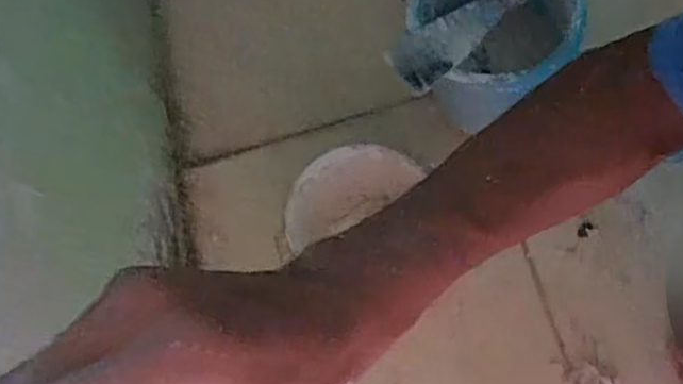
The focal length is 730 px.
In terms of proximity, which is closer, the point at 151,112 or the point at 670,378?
the point at 670,378

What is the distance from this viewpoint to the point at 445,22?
571mm

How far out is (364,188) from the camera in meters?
0.61

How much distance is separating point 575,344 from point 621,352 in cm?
3.8

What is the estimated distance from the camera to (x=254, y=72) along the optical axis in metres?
0.75

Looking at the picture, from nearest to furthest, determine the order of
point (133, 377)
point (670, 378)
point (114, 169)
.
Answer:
point (133, 377) → point (670, 378) → point (114, 169)

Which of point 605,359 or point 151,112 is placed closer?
point 605,359

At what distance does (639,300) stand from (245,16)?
1.482 ft

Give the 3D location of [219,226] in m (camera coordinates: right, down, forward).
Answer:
(-0.106, 0.031, 0.683)

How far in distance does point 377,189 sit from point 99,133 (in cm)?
22.2

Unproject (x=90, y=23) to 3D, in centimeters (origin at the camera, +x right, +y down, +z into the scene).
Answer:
(-20.7, -14.2, 66.4)

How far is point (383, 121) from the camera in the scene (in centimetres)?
69.6

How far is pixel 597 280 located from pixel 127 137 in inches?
16.09

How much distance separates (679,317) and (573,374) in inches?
3.83

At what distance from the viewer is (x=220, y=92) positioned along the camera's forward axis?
74.4 cm

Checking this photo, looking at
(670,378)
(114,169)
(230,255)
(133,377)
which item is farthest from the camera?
(230,255)

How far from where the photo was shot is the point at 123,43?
68.5 centimetres

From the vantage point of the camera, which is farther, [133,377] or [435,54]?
[435,54]

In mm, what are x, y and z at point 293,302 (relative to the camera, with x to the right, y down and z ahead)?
(-16, 38, 259)

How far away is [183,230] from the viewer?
678 millimetres

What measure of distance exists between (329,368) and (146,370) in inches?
2.59

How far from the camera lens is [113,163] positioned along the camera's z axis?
61.5 cm

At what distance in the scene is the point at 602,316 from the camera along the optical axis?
0.57 metres
